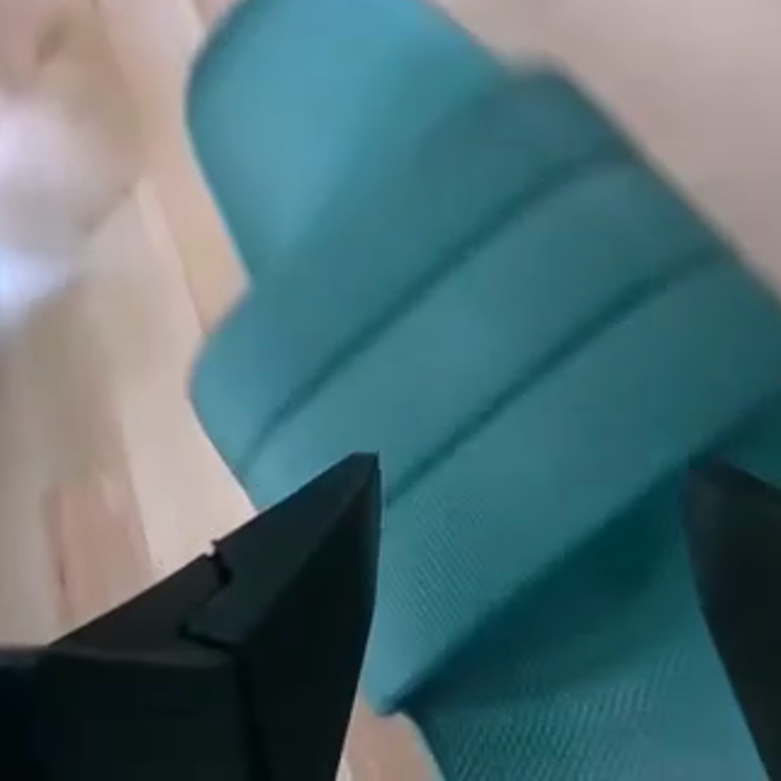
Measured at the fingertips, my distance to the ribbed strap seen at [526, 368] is 37 millimeters.
